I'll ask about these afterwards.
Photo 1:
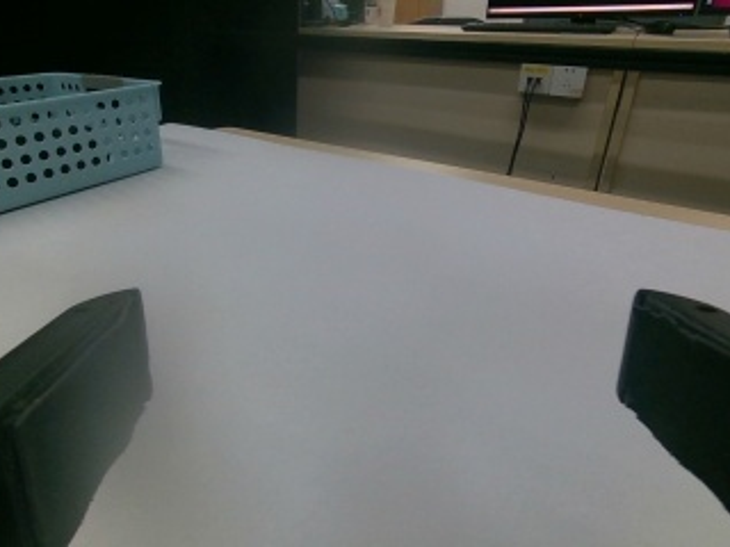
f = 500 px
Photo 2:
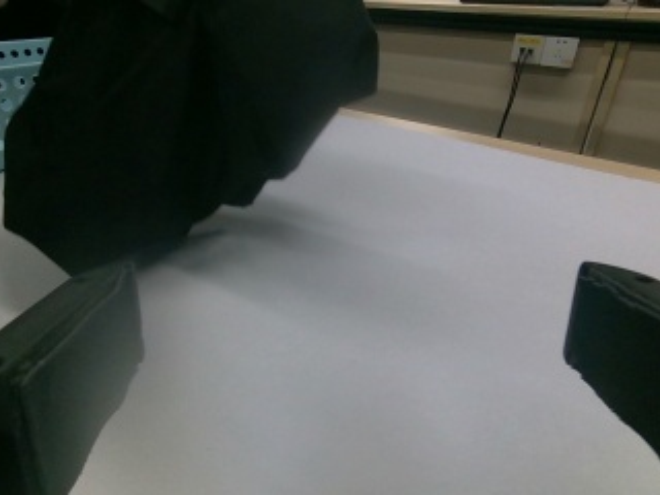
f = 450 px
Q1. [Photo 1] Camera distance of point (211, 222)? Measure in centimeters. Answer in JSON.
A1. {"answer_cm": 38.3}

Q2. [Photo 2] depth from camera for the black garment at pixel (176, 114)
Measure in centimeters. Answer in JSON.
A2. {"answer_cm": 20.2}

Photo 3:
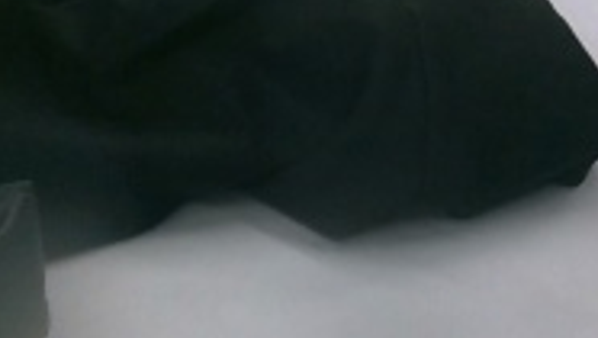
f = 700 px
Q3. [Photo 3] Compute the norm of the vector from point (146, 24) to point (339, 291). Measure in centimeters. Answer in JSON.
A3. {"answer_cm": 10.1}

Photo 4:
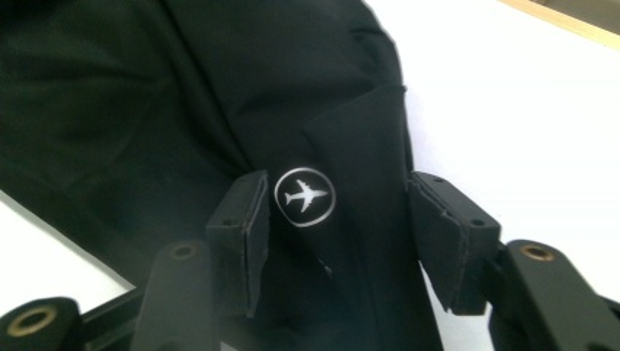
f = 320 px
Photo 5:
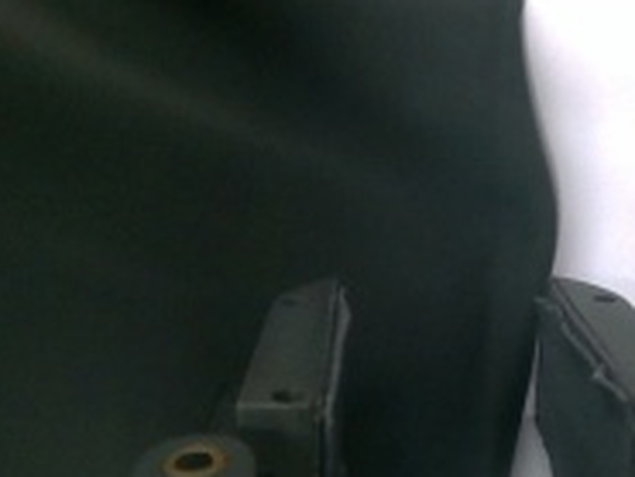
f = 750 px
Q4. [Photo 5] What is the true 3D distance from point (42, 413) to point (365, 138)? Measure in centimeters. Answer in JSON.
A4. {"answer_cm": 7.8}

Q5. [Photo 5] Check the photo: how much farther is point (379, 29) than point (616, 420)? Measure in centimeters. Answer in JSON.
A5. {"answer_cm": 8.2}

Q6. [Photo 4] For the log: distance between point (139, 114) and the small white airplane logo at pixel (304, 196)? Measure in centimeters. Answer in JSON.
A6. {"answer_cm": 10.3}

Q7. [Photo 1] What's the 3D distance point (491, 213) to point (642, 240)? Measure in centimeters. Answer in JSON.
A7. {"answer_cm": 10.7}

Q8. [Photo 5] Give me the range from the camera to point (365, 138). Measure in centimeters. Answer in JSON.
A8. {"answer_cm": 14.7}

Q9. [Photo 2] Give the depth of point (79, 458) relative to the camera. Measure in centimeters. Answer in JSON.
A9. {"answer_cm": 6.7}

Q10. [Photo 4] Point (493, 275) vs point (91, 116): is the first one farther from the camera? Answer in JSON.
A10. {"answer": false}

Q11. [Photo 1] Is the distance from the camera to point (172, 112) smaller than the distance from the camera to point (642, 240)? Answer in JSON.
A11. {"answer": false}

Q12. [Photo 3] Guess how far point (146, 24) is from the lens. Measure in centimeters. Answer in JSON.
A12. {"answer_cm": 21.7}

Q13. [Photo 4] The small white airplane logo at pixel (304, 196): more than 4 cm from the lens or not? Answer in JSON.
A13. {"answer": true}

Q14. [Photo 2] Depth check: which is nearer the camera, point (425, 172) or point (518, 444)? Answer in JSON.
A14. {"answer": "point (518, 444)"}

